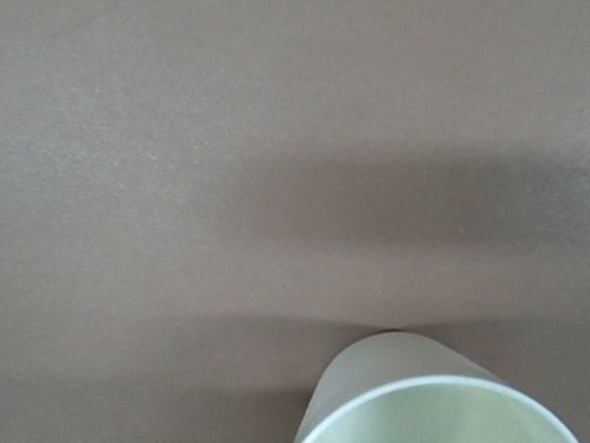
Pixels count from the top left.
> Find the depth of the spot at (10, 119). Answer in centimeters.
20.7 cm
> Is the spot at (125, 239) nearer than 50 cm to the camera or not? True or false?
true
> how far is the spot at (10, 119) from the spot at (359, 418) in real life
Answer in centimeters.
15.3 cm
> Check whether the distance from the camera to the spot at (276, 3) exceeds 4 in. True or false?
true
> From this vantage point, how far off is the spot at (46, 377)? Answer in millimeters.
213 mm
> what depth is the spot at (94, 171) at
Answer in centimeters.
20.7 cm
